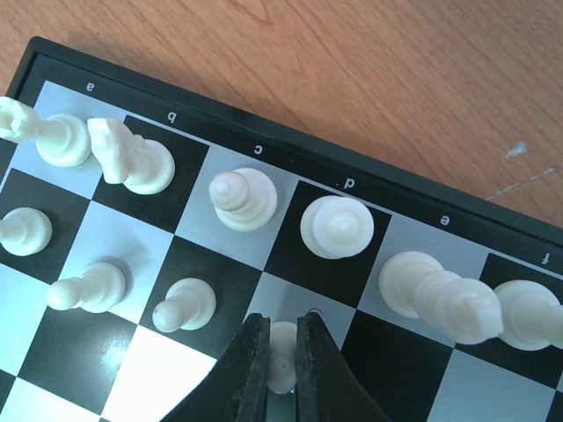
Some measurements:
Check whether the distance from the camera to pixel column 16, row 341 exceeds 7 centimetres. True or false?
True.
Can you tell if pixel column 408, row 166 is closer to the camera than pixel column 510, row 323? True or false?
False.
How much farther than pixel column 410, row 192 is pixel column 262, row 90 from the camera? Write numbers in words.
Two centimetres.
